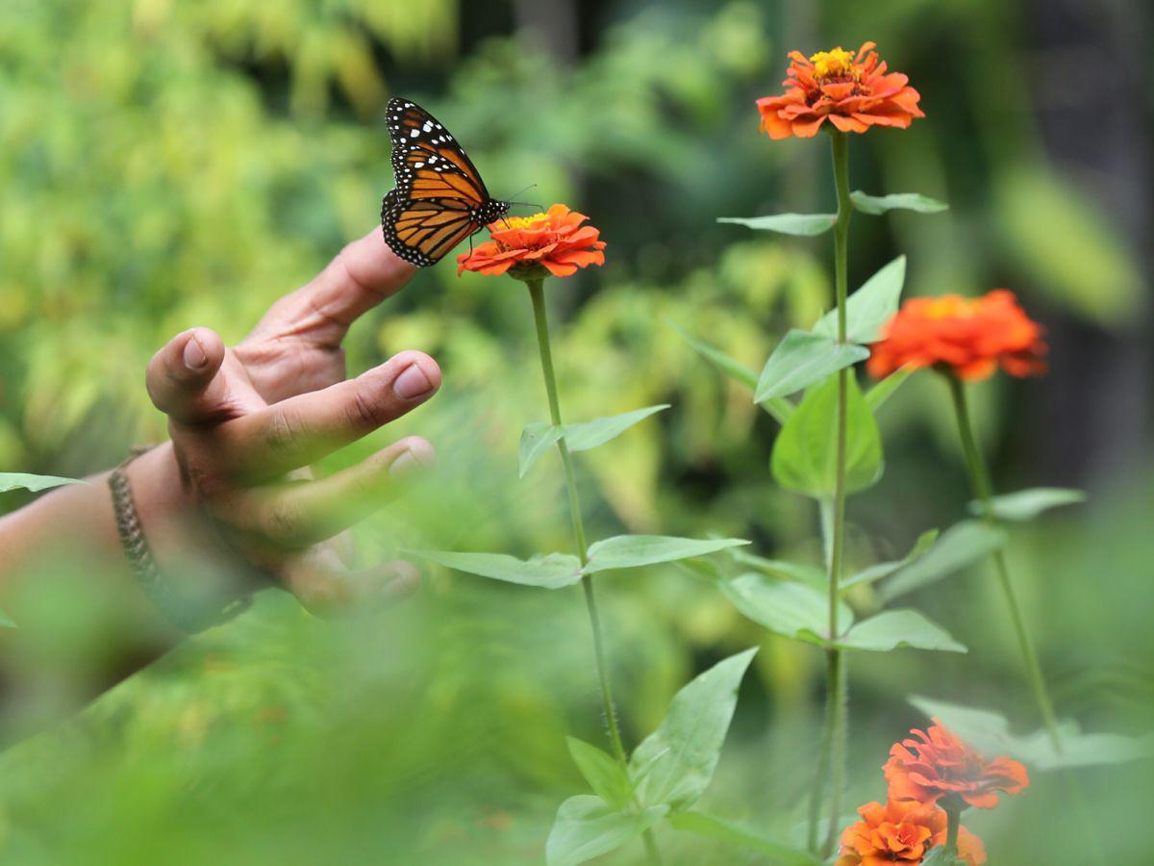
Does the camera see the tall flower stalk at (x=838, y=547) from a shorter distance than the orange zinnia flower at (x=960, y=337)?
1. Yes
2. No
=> 1.
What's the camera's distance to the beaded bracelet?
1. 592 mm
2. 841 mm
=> 1.
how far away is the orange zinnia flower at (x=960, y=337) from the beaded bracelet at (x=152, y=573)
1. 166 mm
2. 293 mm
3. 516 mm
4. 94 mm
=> 2.
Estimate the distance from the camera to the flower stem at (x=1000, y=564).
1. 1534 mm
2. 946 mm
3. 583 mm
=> 3.
